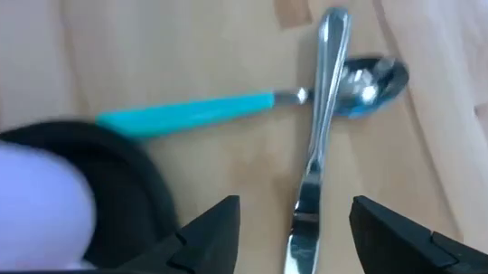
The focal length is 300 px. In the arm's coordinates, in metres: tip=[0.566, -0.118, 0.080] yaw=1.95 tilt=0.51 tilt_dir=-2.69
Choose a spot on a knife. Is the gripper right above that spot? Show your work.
Knife: pixel (309, 195)
Spot straight below the gripper: (295, 209)
Gap right in the picture ≈ 0.008 m
Gap up in the picture ≈ 0.010 m
Picture right, in the arm's axes = (cos(yaw), sin(yaw)) = (cos(1.95), sin(1.95)) = (-0.370, 0.929)
Picture up, in the arm's axes = (-sin(yaw), cos(yaw)) = (-0.929, -0.370)
Move = gap right × picture right + gap up × picture up = 0.008 × (-0.370, 0.929) + 0.010 × (-0.929, -0.370) = (-0.012, 0.004) m
Target = tip + move = (0.566, -0.118) + (-0.012, 0.004) = (0.554, -0.114) m
Distance to move = √((-0.012)² + 0.004²) = 0.013 m
Lined up (within 0.02 m)? 0.013 < 0.02, so yes
